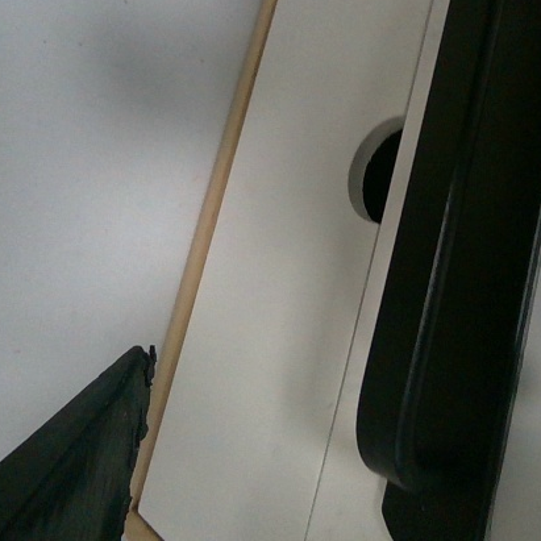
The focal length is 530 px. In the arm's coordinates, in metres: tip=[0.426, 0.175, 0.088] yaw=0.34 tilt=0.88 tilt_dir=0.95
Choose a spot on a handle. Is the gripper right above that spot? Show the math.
Handle: at (473, 240)
Spot straight below the gripper: (37, 262)
Gap right in the picture ≈ 0.040 m
Gap up in the picture ≈ 0.020 m
Picture right, in the arm's axes = (cos(yaw), sin(yaw)) = (cos(0.34), sin(0.34)) = (0.943, 0.333)
Picture up, in the arm's axes = (-sin(yaw), cos(yaw)) = (-0.333, 0.943)
Move = gap right × picture right + gap up × picture up = 0.040 × (0.943, 0.333) + 0.020 × (-0.333, 0.943) = (0.031, 0.032) m
Target = tip + move = (0.426, 0.175) + (0.031, 0.032) = (0.457, 0.207) m
Distance to move = √(0.031² + 0.032²) = 0.045 m
Lined up (within 0.02 m)? 0.045 ≥ 0.02, so no
